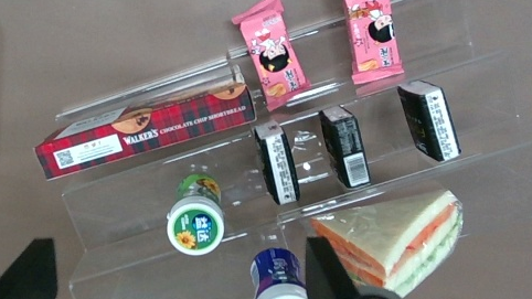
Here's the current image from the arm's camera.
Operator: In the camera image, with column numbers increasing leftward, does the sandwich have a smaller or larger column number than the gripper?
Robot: Smaller.
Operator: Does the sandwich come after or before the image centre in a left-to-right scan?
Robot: After.
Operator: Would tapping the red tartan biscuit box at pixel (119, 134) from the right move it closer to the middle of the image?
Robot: No.
